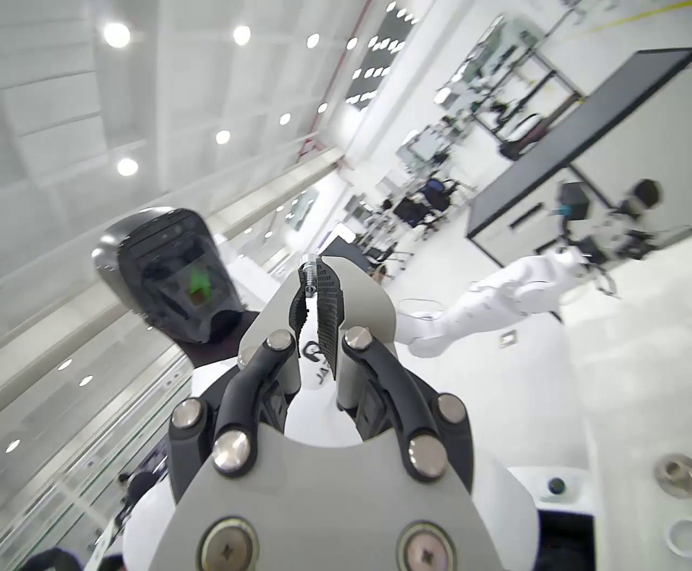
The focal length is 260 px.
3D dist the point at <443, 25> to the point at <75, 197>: 6.88 m.
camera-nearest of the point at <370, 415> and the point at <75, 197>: The point at <370, 415>.
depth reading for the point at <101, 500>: 4.19 m.
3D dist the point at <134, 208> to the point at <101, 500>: 5.11 m.
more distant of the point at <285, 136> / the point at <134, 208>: The point at <285, 136>.
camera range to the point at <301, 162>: 7.39 m.
